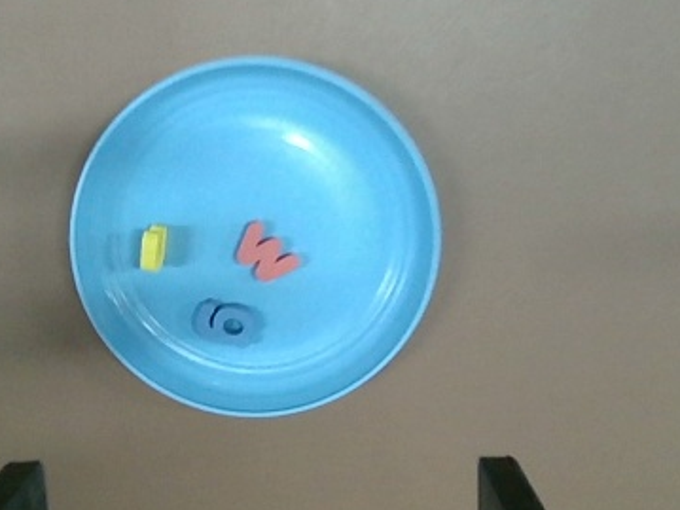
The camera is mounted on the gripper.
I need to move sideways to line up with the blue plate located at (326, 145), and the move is 0.021 meters to the right.
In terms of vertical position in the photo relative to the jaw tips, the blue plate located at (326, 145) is further up.
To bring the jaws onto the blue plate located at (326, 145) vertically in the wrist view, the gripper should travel 0.063 meters up.
